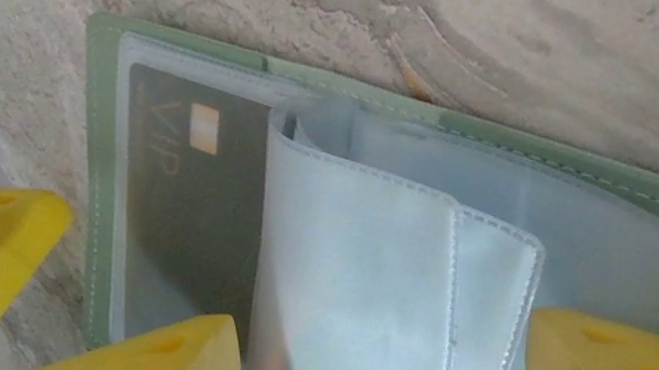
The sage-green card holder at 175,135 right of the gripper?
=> no
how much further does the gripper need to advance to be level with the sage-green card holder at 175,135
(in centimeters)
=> 5.6 cm
